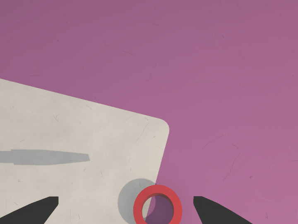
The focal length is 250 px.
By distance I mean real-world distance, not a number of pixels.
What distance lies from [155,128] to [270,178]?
139mm

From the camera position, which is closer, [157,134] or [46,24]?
[157,134]

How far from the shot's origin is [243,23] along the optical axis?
380 millimetres

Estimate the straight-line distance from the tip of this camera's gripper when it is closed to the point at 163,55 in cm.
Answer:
23.8

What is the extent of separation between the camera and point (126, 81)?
1.104 ft

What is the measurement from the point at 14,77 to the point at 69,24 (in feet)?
0.38

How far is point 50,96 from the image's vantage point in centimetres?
32.7

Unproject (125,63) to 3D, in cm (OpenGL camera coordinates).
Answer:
(-3.3, 6.8, -35.0)

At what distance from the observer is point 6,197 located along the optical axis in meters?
0.27

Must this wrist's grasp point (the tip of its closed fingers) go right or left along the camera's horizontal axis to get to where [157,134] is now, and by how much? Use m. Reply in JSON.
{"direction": "right", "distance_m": 0.025}

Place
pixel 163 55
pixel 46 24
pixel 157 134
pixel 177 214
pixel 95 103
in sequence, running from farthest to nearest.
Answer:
pixel 46 24, pixel 163 55, pixel 95 103, pixel 157 134, pixel 177 214

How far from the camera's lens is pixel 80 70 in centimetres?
34.5

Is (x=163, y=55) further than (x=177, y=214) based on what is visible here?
Yes

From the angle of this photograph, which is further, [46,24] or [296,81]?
[46,24]

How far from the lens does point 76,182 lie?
276 mm

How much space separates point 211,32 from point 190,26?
32 millimetres

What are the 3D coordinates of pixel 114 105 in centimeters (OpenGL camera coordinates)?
(-4.4, 0.8, -32.0)

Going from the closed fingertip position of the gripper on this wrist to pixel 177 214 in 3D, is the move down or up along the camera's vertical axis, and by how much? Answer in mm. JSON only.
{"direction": "down", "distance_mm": 41}

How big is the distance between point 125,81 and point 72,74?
0.08 metres

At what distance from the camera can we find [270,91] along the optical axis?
0.33 meters

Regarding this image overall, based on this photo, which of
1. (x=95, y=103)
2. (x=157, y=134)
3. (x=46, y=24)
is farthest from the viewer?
(x=46, y=24)

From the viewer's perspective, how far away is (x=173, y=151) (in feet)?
0.95

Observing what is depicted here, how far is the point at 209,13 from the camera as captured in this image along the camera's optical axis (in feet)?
1.28

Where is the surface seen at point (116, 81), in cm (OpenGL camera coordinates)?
(-4.4, 4.2, -33.7)

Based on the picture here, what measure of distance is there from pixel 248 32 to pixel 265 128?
0.15m

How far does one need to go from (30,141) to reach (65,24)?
0.628ft

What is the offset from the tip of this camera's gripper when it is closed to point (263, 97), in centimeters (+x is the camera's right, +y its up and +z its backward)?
(16.3, 7.7, -15.7)
